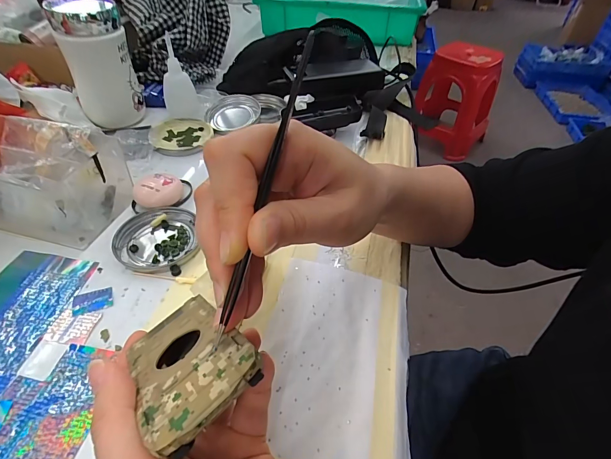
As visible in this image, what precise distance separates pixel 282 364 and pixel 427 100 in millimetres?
2061

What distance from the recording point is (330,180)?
0.164 m

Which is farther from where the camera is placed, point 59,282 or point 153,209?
point 153,209

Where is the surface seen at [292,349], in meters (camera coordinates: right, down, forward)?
(-0.010, 0.090, 0.258)

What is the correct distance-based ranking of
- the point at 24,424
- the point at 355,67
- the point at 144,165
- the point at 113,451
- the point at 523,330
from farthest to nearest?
the point at 523,330
the point at 355,67
the point at 144,165
the point at 24,424
the point at 113,451

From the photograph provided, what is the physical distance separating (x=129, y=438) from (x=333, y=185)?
0.132 metres

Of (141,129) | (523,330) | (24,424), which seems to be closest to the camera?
(24,424)

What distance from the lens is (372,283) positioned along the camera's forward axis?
30.2cm

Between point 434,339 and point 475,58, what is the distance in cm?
139.1

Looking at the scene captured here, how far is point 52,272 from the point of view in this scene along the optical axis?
0.976 feet

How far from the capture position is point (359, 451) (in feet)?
0.699

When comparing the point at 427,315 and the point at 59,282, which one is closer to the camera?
the point at 59,282

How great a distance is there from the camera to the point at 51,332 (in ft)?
0.852

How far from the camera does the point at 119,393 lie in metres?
0.139

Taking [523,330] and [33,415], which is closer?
[33,415]

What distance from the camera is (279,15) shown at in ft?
2.572

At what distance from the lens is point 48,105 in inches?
15.78

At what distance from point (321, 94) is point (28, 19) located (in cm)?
51.6

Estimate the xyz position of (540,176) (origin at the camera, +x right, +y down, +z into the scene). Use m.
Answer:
(0.194, -0.044, 0.282)

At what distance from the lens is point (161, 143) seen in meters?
0.446

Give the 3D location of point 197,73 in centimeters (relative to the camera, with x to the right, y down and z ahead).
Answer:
(-17.5, -25.2, 55.4)

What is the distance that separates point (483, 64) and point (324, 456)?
75.68 inches

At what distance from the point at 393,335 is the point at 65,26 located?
0.471m
